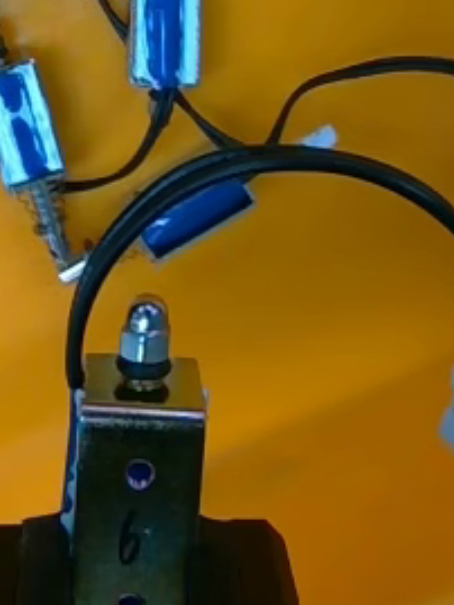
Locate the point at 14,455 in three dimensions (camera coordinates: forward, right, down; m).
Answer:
(0.246, -0.058, 0.041)

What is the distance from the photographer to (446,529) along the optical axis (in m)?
0.213

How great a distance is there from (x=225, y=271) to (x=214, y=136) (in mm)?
37

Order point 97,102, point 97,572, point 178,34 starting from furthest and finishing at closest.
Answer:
point 97,102
point 178,34
point 97,572

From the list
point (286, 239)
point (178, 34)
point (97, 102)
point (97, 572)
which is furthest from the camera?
point (286, 239)

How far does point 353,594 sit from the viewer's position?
20.8 centimetres

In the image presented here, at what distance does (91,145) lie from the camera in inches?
8.31

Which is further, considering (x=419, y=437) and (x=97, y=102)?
(x=419, y=437)

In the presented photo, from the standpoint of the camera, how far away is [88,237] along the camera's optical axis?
221 millimetres

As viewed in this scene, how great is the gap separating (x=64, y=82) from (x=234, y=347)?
0.084 metres

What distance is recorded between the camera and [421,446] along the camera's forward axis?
234mm

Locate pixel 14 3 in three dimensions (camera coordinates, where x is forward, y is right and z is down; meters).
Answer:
(0.193, -0.049, -0.069)

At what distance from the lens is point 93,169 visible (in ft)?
0.702

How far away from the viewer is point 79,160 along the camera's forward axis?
212 mm

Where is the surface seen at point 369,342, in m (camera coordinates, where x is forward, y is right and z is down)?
(0.247, 0.038, 0.010)

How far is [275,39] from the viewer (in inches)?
8.10

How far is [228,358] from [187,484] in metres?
0.138

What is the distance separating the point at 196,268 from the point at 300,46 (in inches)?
2.45

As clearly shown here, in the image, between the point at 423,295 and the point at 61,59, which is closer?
the point at 61,59

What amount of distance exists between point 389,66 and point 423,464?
0.096 metres

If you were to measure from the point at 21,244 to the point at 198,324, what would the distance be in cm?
5.1

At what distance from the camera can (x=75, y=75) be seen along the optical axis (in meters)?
0.203
